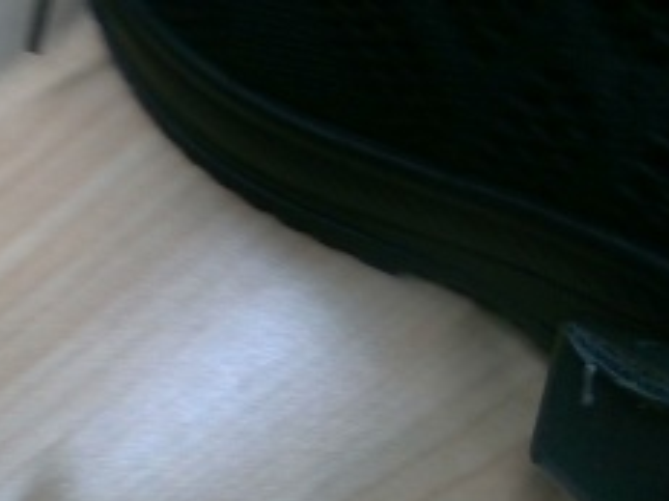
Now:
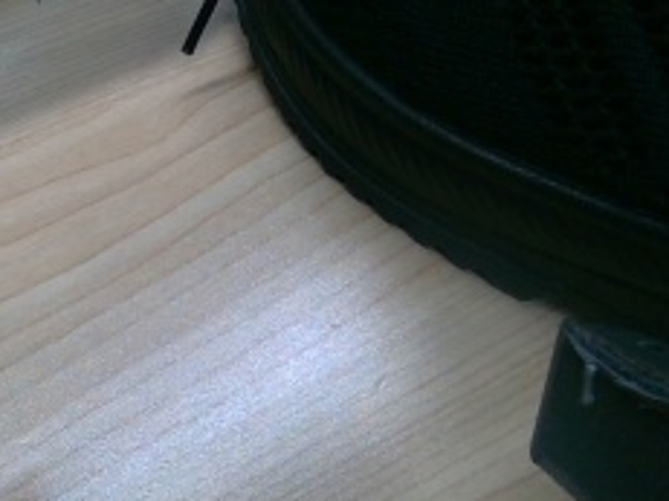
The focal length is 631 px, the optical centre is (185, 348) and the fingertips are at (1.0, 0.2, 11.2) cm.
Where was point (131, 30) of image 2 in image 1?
out of view
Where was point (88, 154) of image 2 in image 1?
out of view
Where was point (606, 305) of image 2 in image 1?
[473, 275]
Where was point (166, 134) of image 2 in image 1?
[26, 142]
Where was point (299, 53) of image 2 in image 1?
[139, 41]
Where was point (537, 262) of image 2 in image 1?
[396, 235]
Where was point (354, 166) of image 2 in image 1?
[211, 154]
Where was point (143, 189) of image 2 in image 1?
[3, 205]
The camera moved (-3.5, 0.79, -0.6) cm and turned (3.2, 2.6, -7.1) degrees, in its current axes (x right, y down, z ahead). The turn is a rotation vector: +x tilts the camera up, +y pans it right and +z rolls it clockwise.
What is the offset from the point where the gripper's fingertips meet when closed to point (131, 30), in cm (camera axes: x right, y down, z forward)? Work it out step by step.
Match in image 1: out of view, so can't triangulate
Depth ≈ 17.8 cm
Right of the camera = (x - centre x) * depth / focal length = (131 - 185) * 17.8 / 631 = -1.5 cm
Down from the camera = (y - centre y) * depth / focal length = (30 - 348) * 17.8 / 631 = -9.0 cm
From the fingertips = (right, down, depth) - fingertips = (-1.5, -9.0, 17.8) - (1.0, 0.2, 11.2) = (-2.5, -9.2, 6.6) cm
Between the fingers? no
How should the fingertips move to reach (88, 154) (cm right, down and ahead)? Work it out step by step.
Match in image 1: out of view, so can't triangulate
Depth ≈ 15.7 cm
Right of the camera = (x - centre x) * depth / focal length = (88 - 185) * 15.7 / 631 = -2.4 cm
Down from the camera = (y - centre y) * depth / focal length = (154 - 348) * 15.7 / 631 = -4.8 cm
From the fingertips = (right, down, depth) - fingertips = (-2.4, -4.8, 15.7) - (1.0, 0.2, 11.2) = (-3.4, -5.0, 4.5) cm
Between the fingers? no
